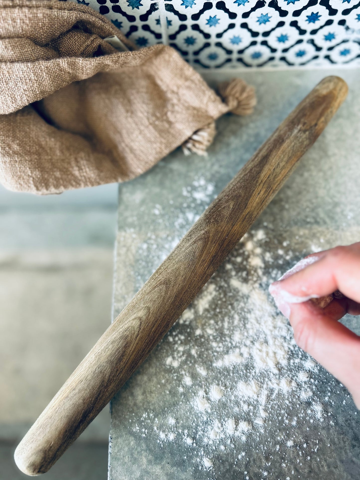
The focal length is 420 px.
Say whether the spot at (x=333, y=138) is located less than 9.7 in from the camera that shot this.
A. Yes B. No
B
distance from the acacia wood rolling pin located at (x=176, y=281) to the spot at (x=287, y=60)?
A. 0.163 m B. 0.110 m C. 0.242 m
C
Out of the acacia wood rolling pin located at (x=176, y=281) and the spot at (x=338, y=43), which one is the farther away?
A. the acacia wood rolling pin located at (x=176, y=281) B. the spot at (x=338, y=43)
B
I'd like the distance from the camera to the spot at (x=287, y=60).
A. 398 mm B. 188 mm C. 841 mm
A
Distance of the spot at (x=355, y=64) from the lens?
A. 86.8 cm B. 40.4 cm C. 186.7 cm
B
